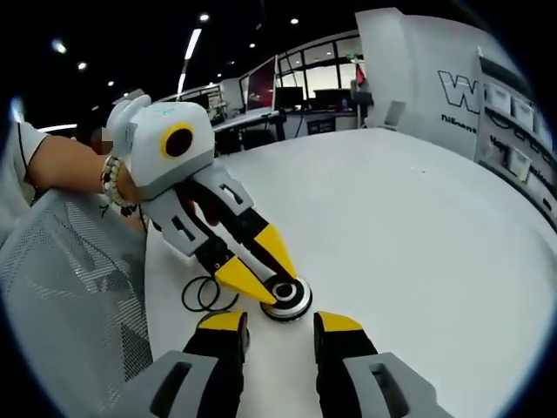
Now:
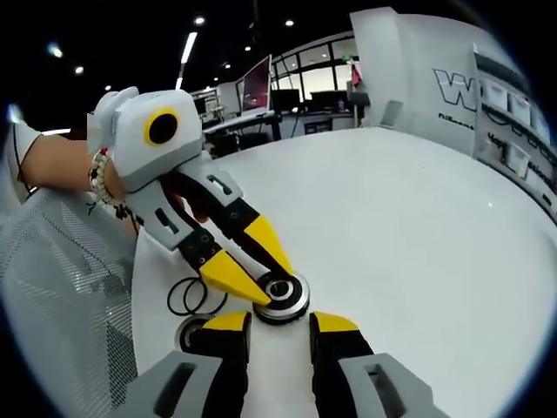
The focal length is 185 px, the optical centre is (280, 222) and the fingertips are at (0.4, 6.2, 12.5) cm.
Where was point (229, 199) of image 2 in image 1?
[240, 209]
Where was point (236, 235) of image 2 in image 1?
[246, 241]
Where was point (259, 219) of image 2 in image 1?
[268, 227]
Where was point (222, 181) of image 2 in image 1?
[233, 190]
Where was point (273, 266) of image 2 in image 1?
[279, 270]
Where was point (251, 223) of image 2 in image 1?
[260, 232]
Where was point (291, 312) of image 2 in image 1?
[294, 311]
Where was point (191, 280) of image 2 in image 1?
[204, 279]
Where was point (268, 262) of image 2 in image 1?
[274, 266]
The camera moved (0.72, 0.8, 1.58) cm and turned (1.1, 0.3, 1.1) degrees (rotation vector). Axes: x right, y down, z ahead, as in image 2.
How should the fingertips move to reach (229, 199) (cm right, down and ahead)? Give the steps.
Same point in image 1: (240, 209)
Lens distortion: too large to triangulate
Depth by eye ≈ 13.5 cm
Right of the camera ≈ -3.9 cm
Down from the camera ≈ -1.7 cm
From the fingertips = (right, down, depth) - fingertips = (-3.9, -1.7, 13.5) - (0.4, 6.2, 12.5) = (-4.3, -7.9, 1.0) cm
Would the fingertips close on that exact spot? no
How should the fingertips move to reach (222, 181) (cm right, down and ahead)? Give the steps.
Same point in image 1: (233, 190)
Lens distortion: too large to triangulate
Depth by eye ≈ 14.0 cm
Right of the camera ≈ -4.7 cm
Down from the camera ≈ -3.3 cm
From the fingertips = (right, down, depth) - fingertips = (-4.7, -3.3, 14.0) - (0.4, 6.2, 12.5) = (-5.1, -9.5, 1.5) cm
Would the fingertips close on that exact spot? no
